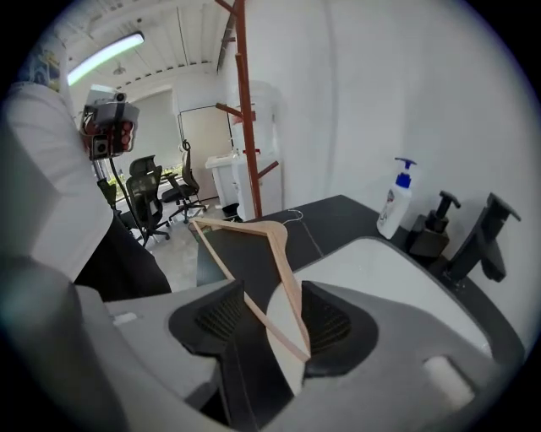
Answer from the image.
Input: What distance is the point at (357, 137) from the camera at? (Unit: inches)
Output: Depth: 11.9 in.
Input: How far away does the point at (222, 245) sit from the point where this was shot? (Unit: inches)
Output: Estimated at 9.9 in.
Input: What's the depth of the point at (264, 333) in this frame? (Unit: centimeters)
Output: Close to 12.0 cm.
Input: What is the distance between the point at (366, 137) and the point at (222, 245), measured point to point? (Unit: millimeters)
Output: Roughly 469 mm.
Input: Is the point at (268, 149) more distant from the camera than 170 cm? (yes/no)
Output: no
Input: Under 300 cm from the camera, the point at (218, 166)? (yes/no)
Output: yes
